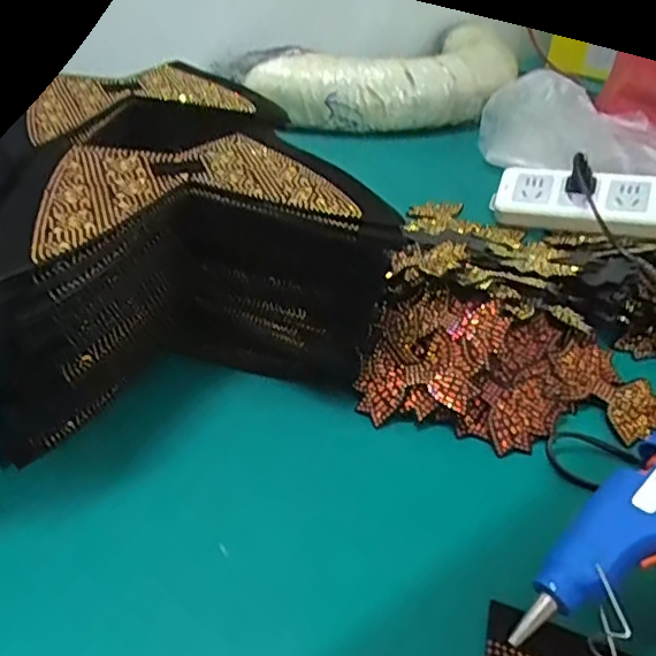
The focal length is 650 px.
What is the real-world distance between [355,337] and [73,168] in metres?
0.205

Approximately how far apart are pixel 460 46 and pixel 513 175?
41.5 cm

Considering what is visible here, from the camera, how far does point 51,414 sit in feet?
1.300

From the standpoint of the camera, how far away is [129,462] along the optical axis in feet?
1.333

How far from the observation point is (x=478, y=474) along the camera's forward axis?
393 mm

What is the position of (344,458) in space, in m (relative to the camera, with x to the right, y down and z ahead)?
(0.011, 0.082, 0.408)

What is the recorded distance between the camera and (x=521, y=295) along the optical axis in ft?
1.479

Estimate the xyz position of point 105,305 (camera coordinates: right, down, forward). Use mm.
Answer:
(-132, -13, 383)

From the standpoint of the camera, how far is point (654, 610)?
34.2 cm

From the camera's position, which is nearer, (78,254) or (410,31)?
(78,254)

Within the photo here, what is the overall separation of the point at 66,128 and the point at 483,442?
38.3 cm

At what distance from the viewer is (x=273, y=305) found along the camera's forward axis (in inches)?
17.15

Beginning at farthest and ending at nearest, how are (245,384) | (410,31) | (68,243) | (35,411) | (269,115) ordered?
(410,31), (269,115), (245,384), (35,411), (68,243)

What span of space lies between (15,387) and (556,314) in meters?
0.358

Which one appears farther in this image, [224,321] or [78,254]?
[224,321]

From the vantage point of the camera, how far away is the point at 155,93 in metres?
0.549

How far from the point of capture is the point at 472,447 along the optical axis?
15.83 inches

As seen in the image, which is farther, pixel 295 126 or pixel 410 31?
pixel 410 31

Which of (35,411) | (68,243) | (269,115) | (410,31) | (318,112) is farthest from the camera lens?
(410,31)

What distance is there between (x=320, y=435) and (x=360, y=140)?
0.510 meters

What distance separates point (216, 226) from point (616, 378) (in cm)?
28.9

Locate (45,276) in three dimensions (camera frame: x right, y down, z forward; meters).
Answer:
(-0.139, -0.025, 0.320)

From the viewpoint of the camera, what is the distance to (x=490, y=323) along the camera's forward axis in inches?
16.87
